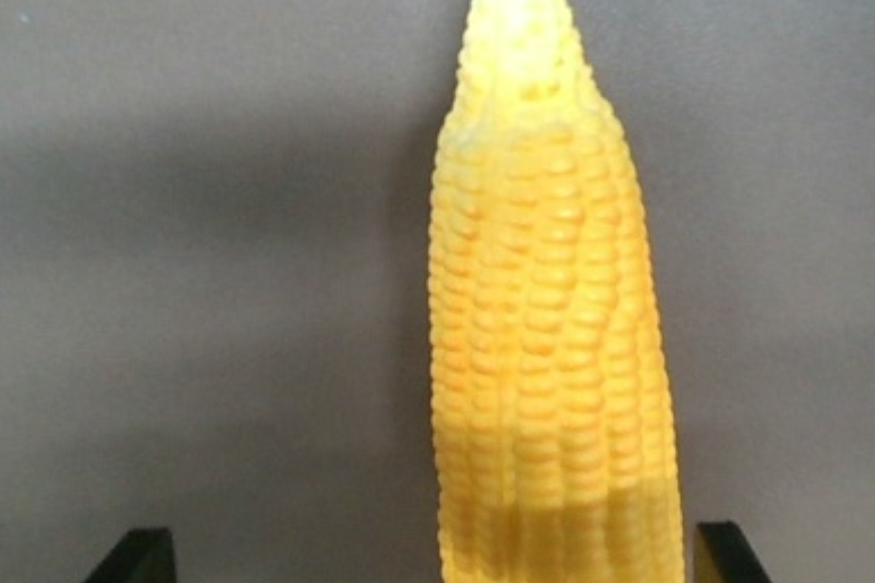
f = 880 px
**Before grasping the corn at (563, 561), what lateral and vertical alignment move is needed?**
Move 2.3 centimeters to the right and 0.4 centimeters down to align with the corn at (563, 561).

